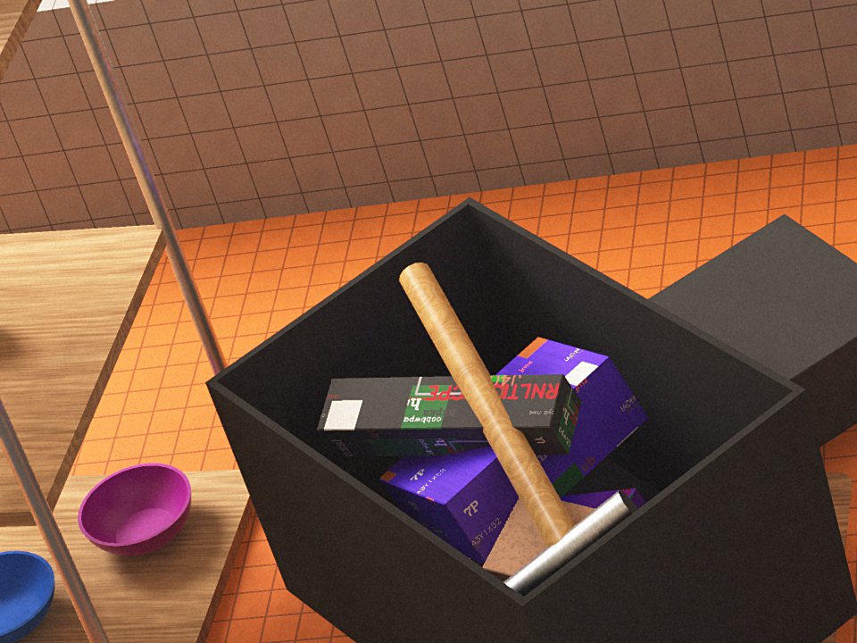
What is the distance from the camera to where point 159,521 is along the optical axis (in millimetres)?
2619

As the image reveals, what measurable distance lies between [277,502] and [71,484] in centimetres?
31.3

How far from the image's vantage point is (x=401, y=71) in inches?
110.45

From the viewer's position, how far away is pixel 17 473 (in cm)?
223.0

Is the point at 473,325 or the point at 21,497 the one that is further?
the point at 473,325

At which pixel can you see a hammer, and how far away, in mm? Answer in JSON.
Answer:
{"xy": [509, 440], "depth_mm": 2320}

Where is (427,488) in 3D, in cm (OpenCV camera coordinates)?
(-0.1, 12.1, 236.1)

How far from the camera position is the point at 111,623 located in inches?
100.25

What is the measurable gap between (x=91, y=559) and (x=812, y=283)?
61.7 centimetres

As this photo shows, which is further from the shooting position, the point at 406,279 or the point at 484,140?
the point at 484,140

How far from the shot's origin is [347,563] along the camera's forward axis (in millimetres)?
2385

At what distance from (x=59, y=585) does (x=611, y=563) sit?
1.944ft

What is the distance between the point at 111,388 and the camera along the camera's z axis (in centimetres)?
279.9

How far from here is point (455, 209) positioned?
2.496 meters

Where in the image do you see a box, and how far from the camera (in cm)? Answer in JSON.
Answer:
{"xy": [443, 415], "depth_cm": 236.1}

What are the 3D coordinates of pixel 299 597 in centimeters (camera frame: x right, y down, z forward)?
(-10.1, 21.5, 252.9)

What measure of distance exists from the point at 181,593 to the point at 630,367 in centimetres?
40.8

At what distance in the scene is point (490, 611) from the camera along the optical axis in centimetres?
219.8

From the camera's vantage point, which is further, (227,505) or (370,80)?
(370,80)
